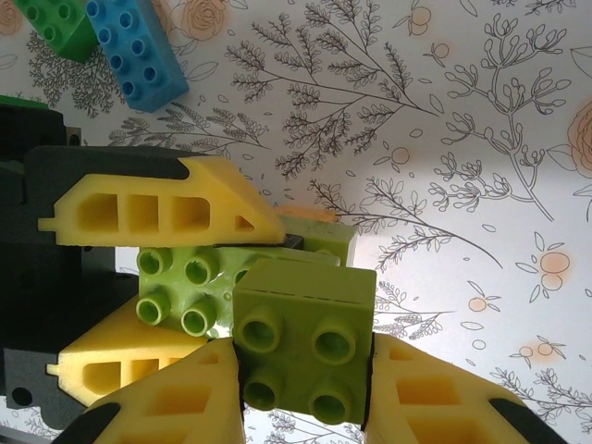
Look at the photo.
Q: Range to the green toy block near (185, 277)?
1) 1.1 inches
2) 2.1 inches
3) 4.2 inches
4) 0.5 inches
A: 3)
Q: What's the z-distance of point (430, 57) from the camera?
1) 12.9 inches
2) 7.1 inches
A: 2)
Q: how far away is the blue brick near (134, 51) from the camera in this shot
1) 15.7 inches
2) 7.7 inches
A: 2)
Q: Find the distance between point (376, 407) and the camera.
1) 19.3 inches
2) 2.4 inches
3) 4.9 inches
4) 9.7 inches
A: 2)
